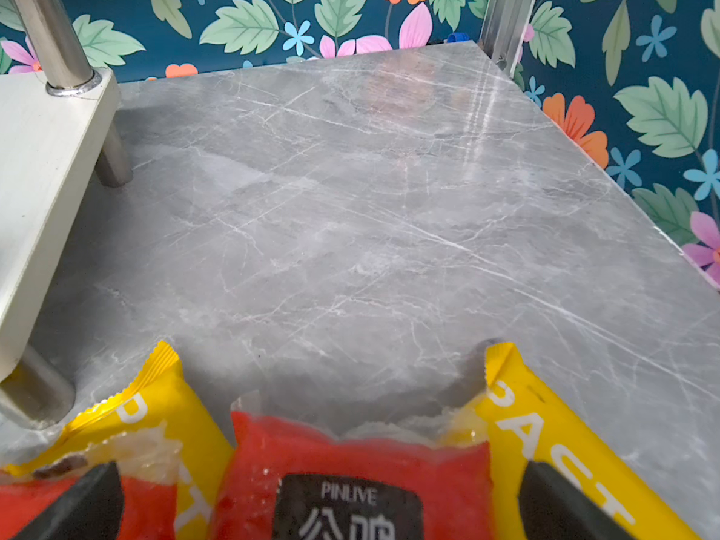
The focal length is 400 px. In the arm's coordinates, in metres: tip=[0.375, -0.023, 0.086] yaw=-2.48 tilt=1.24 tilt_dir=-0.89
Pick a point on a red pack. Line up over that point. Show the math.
Red pack: at (345, 528)
Where the gripper would land: (317, 512)
Error right in the picture ≈ 0.008 m
Error up in the picture ≈ -0.003 m
Picture right, in the arm's axes = (cos(yaw), sin(yaw)) = (cos(-2.48), sin(-2.48)) = (-0.789, -0.614)
Picture up, in the arm's axes = (-sin(yaw), cos(yaw)) = (0.614, -0.789)
Move = error right × picture right + error up × picture up = 0.008 × (-0.789, -0.614) + (-0.003) × (0.614, -0.789) = (-0.008, -0.003) m
Goal = tip + move = (0.375, -0.023) + (-0.008, -0.003) = (0.367, -0.026) m
Distance to move = √((-0.008)² + (-0.003)²) = 0.009 m
Lined up already (within 0.02 m)? 0.009 < 0.02, so yes
